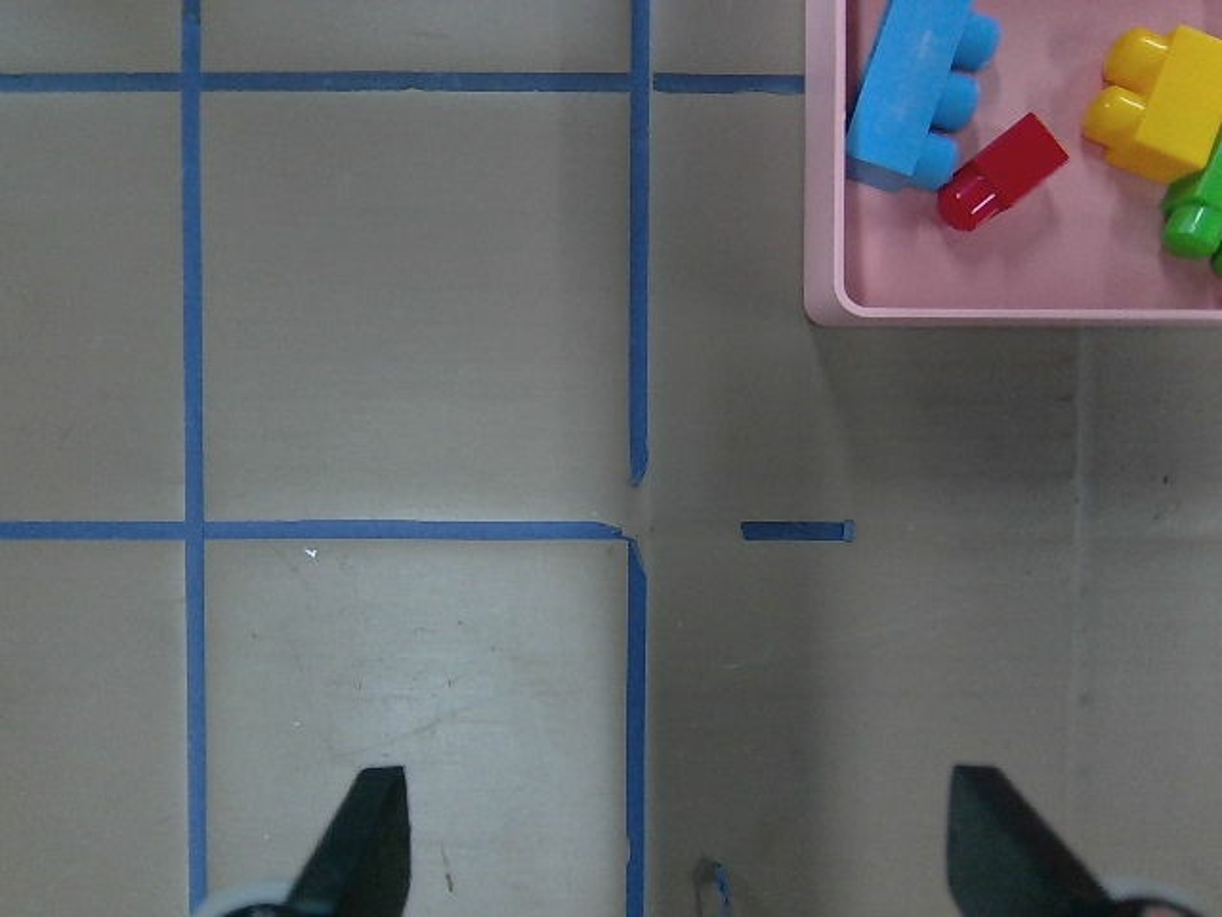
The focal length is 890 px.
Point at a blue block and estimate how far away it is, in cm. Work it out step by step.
Position in the image: (919, 94)
Endpoints: (865, 74), (974, 110)
Apparent span = √((974 - 865)² + (110 - 74)²) = 115 px
Real span ≈ 5.9 cm
Depth = focal length × real span / apparent span = 890 × 5.9 / 115 = 45.7 cm
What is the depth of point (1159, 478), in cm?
47.9
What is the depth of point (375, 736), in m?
0.48
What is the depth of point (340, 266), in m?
0.47
